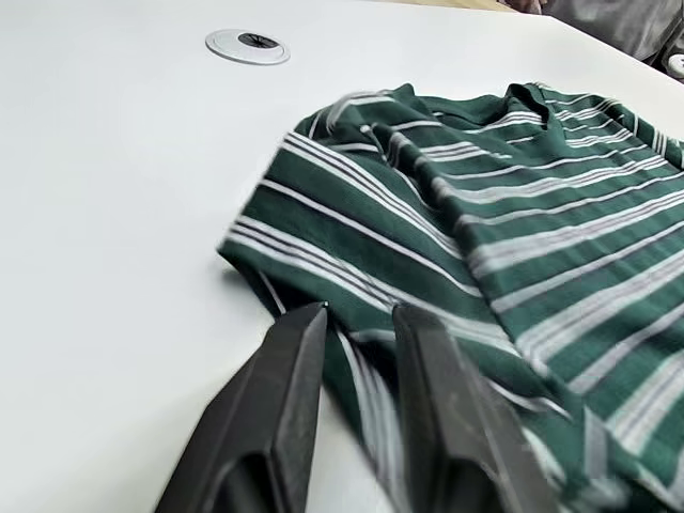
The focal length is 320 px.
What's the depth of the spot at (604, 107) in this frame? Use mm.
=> ~325 millimeters.
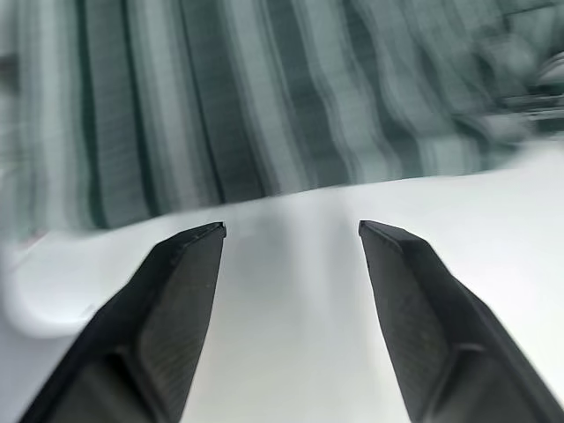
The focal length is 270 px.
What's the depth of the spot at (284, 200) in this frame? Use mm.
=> ~132 millimeters.
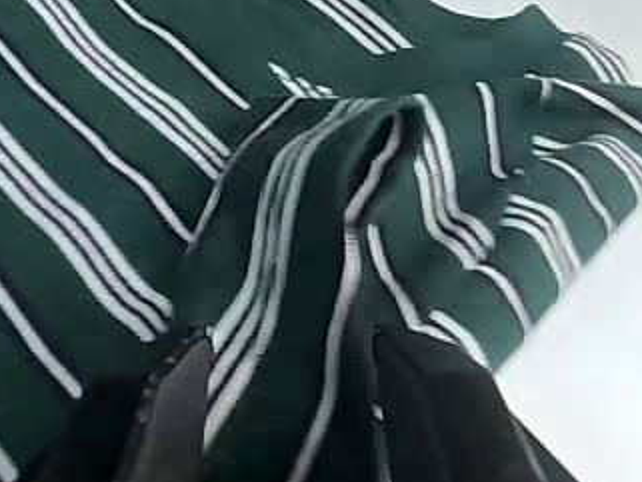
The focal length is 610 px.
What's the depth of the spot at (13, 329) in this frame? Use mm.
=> ~124 millimeters.
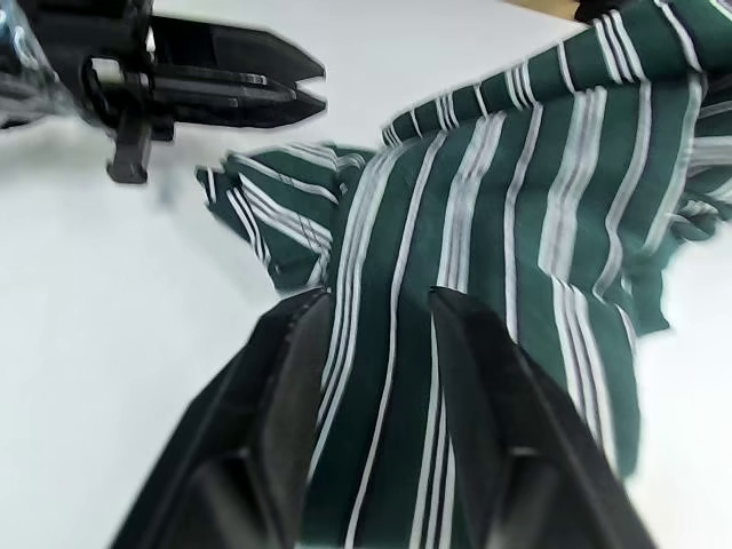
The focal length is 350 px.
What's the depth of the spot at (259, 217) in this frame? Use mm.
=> ~184 millimeters.
